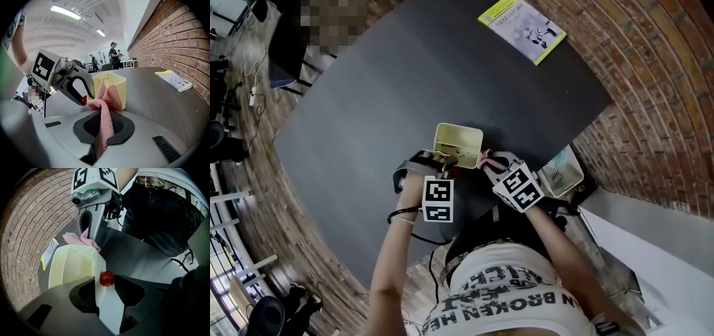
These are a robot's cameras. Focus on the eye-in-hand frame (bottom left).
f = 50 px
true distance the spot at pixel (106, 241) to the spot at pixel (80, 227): 11.7 cm.
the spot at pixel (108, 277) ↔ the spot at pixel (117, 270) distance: 6.9 cm.
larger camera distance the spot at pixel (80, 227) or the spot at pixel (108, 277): The spot at pixel (80, 227).
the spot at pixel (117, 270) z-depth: 15.0 cm.
